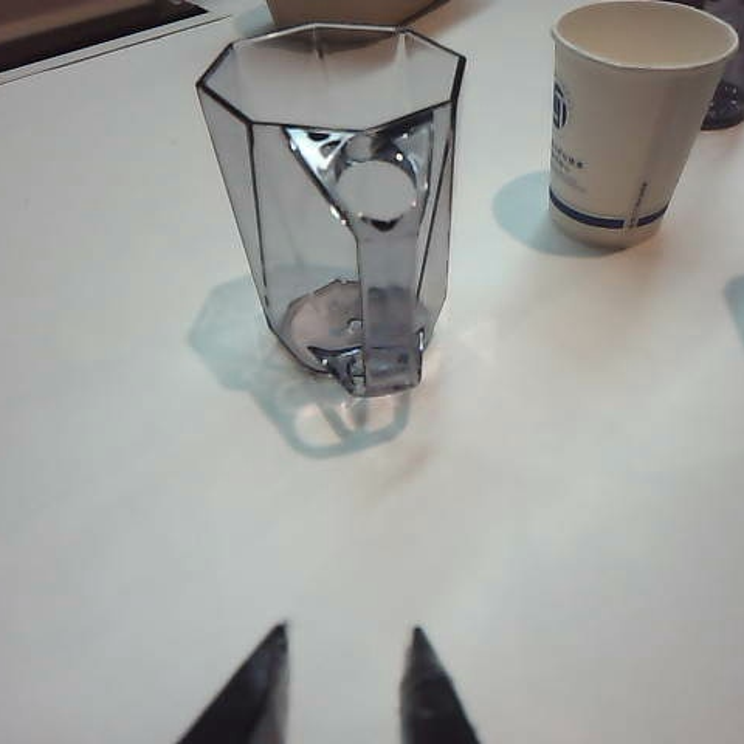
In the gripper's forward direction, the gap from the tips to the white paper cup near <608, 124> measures 8.8in.
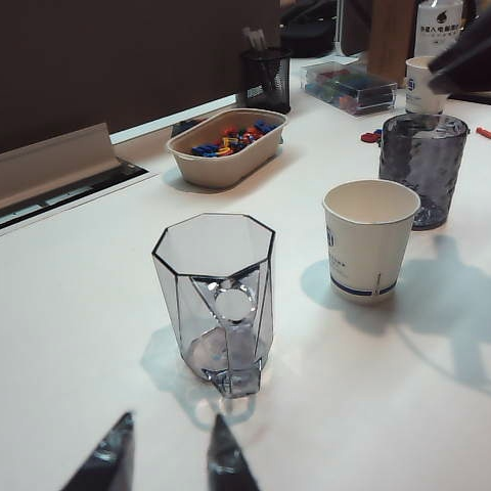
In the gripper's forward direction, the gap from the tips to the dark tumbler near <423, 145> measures 13.9in.
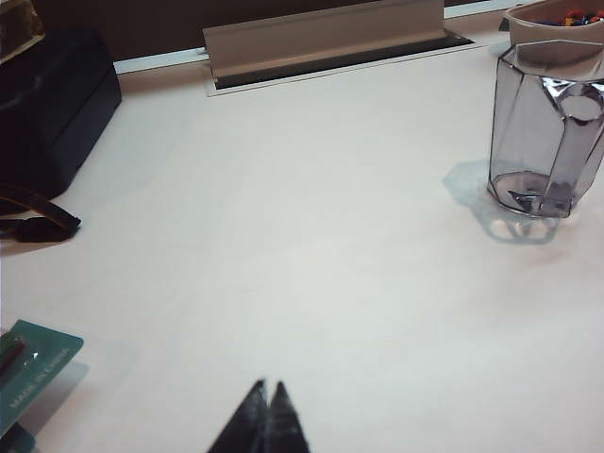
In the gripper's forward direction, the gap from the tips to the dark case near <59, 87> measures 13.7in.
